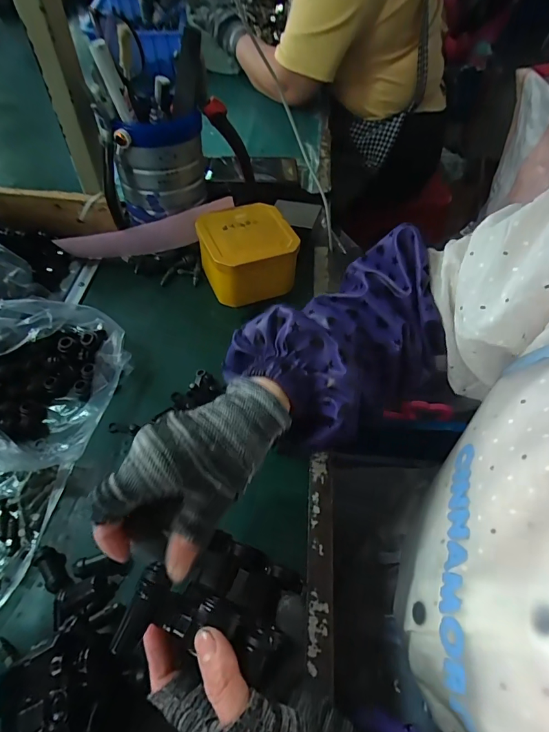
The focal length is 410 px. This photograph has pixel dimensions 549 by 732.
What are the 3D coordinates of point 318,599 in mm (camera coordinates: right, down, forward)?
(33, 172, 304)

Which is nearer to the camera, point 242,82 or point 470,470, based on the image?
point 470,470

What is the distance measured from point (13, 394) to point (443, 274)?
381 millimetres

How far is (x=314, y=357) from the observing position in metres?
0.27

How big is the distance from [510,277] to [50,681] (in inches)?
13.94

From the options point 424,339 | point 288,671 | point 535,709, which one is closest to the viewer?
point 535,709

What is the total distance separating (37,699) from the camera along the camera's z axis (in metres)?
0.23

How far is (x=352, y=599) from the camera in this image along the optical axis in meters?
0.37

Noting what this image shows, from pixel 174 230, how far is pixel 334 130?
1.986 feet

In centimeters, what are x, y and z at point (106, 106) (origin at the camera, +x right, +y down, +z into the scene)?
(-16.6, -25.5, 40.6)

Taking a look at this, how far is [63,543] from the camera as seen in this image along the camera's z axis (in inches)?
12.55

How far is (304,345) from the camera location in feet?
0.88

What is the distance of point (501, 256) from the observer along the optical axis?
0.819ft

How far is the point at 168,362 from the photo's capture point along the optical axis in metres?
0.43

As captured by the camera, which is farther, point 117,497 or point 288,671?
point 288,671

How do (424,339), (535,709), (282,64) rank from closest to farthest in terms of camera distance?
(535,709), (424,339), (282,64)

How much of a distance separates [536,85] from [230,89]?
58.6 cm

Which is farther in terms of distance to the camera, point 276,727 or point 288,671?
point 288,671

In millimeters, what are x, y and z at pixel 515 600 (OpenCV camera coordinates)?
(113, 110, 193)

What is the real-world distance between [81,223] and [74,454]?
31.1 cm

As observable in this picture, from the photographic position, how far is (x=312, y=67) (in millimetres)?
804

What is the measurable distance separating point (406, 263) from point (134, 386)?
0.900ft

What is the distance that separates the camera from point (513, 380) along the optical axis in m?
0.25
